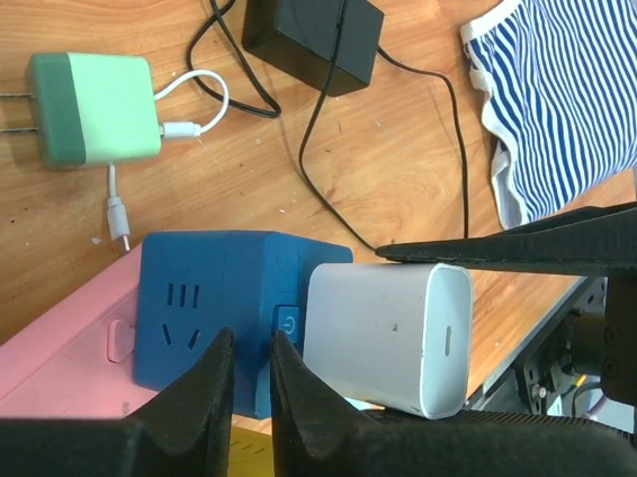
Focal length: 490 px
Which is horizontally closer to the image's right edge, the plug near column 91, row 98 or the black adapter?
the black adapter
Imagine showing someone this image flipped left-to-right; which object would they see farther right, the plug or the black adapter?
the plug
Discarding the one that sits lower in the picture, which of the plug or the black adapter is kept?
the black adapter
